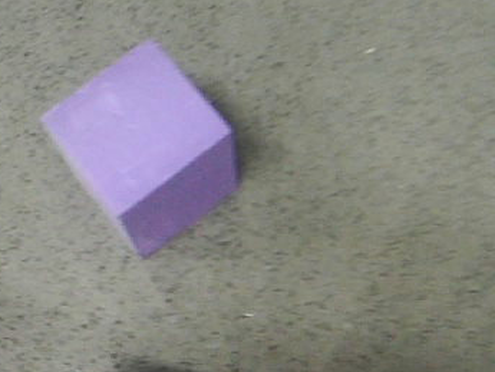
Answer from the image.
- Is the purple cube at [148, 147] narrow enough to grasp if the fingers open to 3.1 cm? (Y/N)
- N
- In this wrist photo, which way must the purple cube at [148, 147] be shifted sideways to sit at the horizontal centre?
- right
